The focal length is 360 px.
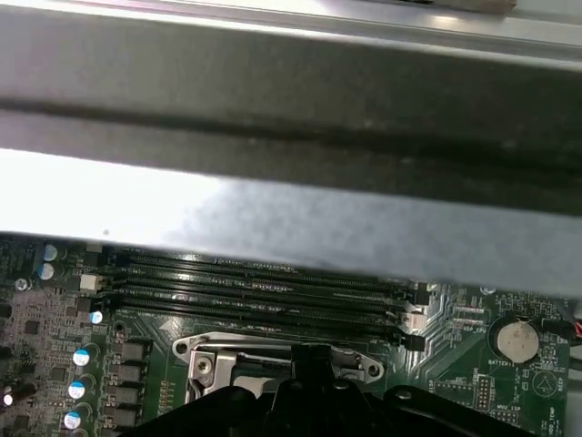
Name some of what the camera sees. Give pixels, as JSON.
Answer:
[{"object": "grey case wall", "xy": [273, 209]}]

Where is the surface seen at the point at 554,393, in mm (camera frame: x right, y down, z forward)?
(130, 84, 175)

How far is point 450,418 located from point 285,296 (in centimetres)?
9.3

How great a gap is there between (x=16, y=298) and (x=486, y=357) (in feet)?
0.763

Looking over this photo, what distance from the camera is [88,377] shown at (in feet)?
0.564

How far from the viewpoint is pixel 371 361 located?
0.569ft

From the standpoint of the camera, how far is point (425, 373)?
0.175 m

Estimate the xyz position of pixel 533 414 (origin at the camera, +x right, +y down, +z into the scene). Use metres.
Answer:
(0.119, 0.094, 0.174)

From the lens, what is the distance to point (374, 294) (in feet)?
0.570

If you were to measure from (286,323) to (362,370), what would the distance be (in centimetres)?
4.2

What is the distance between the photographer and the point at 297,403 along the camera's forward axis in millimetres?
99

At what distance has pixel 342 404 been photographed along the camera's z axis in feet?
0.328

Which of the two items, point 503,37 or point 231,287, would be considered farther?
point 503,37

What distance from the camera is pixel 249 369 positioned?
6.65 inches

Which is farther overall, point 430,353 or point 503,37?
point 503,37

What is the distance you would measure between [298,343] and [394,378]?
0.050m

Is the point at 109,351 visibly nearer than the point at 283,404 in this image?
No

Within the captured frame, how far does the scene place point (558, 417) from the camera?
174 millimetres
